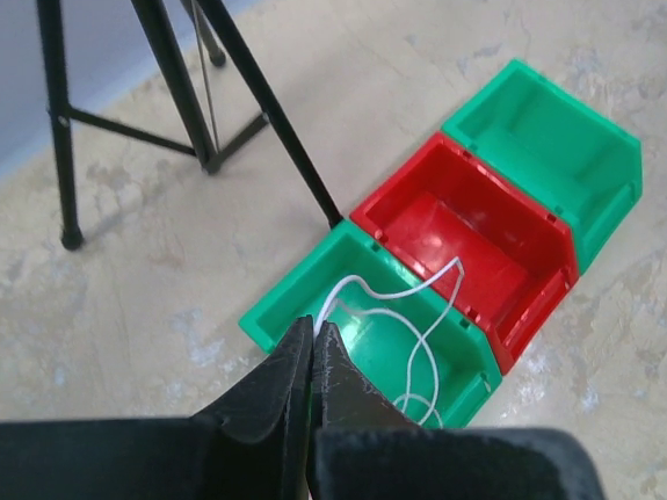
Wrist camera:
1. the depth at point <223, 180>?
47 centimeters.
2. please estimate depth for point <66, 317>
41 centimeters.
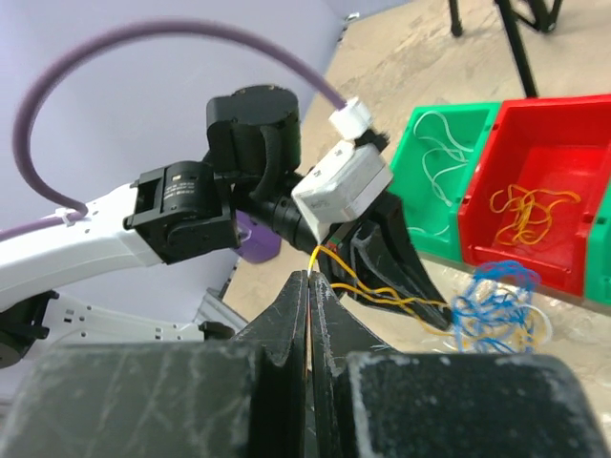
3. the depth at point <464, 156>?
51 centimeters.
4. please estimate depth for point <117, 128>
69 centimeters.
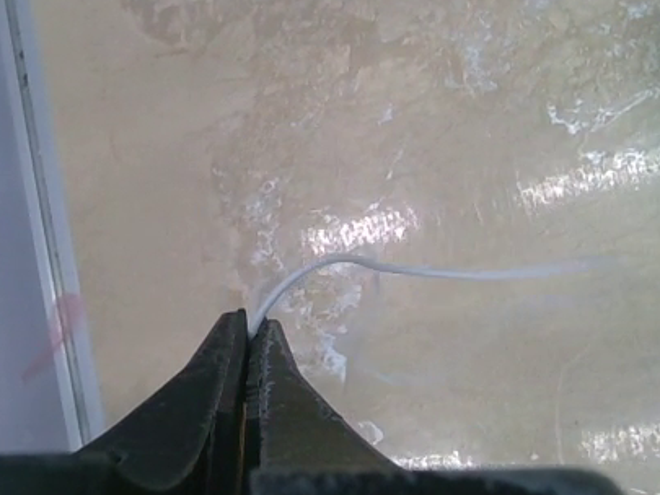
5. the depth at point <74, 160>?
40 centimeters.
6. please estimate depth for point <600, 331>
33 centimeters.
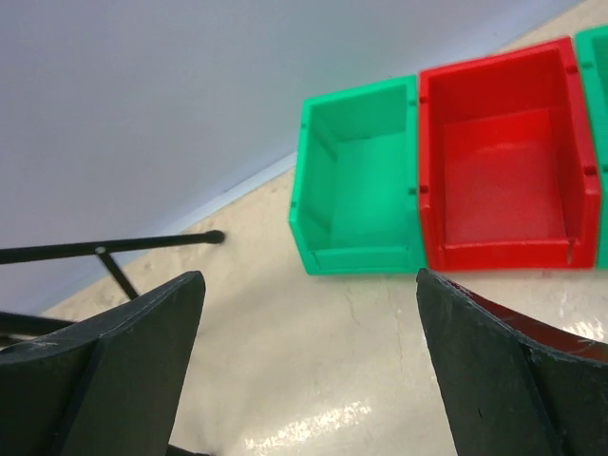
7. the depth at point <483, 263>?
31 centimeters.
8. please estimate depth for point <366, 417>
34 centimeters.
